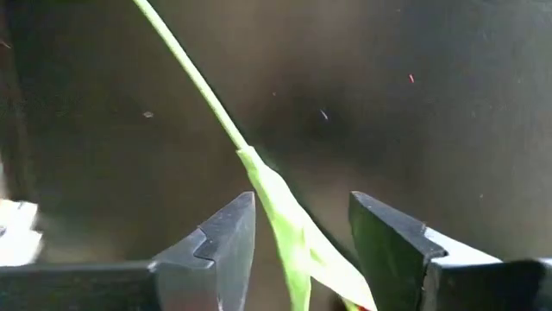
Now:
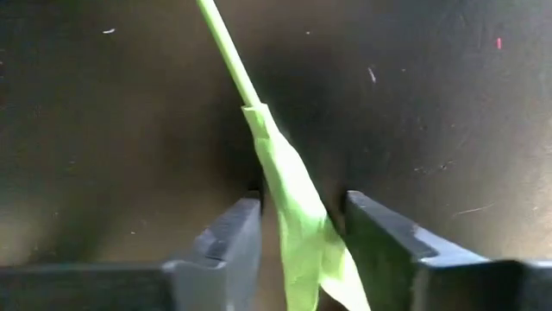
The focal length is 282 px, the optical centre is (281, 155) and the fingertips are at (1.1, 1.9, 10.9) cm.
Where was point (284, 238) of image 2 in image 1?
[278, 240]
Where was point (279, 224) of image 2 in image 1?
[273, 230]
